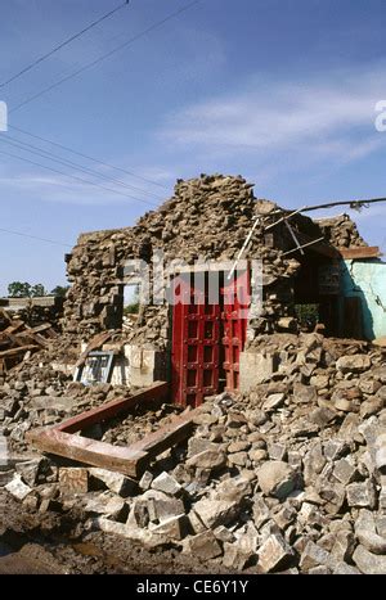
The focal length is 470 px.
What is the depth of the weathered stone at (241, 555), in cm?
454.7
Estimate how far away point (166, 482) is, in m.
5.600
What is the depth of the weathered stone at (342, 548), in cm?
443.2
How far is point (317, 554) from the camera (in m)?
4.387
